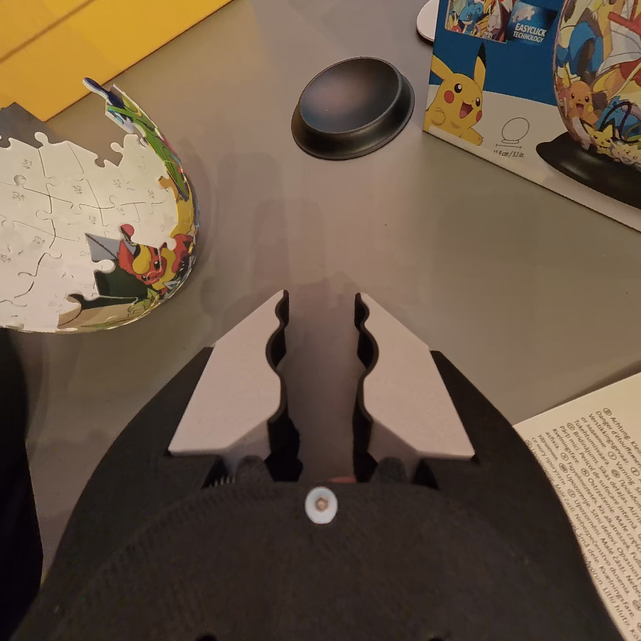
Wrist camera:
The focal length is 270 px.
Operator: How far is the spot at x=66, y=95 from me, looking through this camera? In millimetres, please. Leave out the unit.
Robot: 295
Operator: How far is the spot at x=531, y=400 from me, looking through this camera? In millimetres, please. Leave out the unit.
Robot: 125
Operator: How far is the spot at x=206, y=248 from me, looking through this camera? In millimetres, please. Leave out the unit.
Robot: 198
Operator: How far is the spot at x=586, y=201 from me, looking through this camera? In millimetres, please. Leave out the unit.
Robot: 141
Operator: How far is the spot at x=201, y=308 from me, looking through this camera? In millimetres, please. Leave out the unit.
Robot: 183
